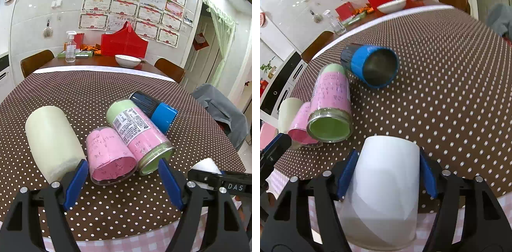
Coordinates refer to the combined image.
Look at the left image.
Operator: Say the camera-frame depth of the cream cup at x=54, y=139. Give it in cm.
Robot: 12.6 centimetres.
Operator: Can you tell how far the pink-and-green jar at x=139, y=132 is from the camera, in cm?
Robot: 17.5 centimetres.
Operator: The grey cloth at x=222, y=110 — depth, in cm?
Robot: 56.1 centimetres.
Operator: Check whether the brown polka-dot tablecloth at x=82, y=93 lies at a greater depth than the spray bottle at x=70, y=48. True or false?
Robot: False.
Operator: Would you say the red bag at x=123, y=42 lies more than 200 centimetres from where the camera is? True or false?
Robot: False.
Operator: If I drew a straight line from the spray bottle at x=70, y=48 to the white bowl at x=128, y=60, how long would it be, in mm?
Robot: 375 millimetres.
